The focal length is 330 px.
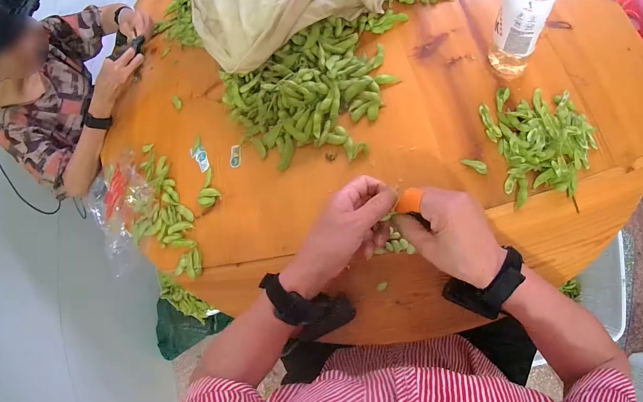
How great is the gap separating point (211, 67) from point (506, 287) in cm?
54.4

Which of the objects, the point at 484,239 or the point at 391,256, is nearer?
the point at 484,239

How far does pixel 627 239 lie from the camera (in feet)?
2.79

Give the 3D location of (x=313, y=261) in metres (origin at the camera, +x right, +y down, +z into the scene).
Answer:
(-0.009, 0.059, 0.312)

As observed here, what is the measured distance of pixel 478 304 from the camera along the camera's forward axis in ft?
0.98

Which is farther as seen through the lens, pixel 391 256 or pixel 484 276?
pixel 391 256

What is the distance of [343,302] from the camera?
0.37 metres

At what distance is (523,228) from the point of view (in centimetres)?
34.0

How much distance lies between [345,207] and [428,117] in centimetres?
17.7

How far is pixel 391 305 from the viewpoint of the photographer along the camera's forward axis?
1.208 feet

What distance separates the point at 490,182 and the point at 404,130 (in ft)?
0.42

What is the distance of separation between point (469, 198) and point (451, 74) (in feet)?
0.68

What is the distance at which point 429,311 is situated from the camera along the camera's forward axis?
1.185ft

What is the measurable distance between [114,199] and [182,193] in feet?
0.39

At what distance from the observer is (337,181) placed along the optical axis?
0.41 metres

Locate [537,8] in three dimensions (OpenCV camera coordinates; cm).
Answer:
(22.8, -20.3, 24.4)

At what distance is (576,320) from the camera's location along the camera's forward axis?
23.4 centimetres

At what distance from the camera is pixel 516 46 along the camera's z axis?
309mm

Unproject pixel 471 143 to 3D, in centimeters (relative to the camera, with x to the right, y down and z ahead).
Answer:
(19.1, -7.1, 37.8)

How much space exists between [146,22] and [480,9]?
2.099ft
